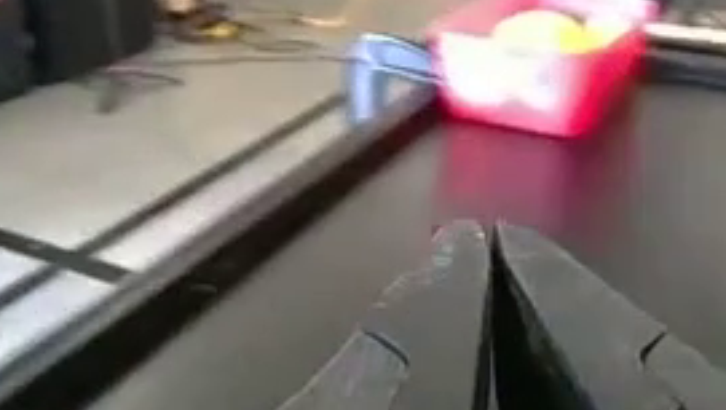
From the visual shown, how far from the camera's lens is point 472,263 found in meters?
0.090

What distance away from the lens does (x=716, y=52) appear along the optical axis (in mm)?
763

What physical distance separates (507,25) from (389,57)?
0.107 metres

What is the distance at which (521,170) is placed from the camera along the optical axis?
1.881ft

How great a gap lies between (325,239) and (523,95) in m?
0.206

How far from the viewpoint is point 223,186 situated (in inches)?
99.88

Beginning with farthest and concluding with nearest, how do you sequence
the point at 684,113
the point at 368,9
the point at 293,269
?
1. the point at 368,9
2. the point at 684,113
3. the point at 293,269

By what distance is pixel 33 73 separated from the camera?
3319 millimetres

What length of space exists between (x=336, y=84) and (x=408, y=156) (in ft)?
8.866

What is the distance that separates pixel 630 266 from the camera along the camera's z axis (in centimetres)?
45.9

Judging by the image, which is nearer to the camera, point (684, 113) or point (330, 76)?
point (684, 113)

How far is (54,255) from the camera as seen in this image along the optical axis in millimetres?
2210

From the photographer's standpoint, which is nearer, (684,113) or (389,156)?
(389,156)

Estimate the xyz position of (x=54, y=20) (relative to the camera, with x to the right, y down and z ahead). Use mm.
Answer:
(-1147, -695, 3261)

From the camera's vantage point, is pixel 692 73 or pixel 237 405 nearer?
pixel 237 405

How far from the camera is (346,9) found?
4077 mm

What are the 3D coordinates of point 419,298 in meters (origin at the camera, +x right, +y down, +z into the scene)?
(0.005, 0.008, 0.081)

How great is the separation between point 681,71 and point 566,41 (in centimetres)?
10.9

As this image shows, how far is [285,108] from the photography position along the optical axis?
10.008 feet

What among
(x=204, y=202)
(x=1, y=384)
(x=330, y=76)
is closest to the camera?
(x=1, y=384)

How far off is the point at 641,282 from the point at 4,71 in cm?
314.2

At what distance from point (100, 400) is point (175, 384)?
0.102 feet

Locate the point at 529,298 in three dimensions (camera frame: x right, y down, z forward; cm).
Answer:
(1.6, 0.9, 8.2)
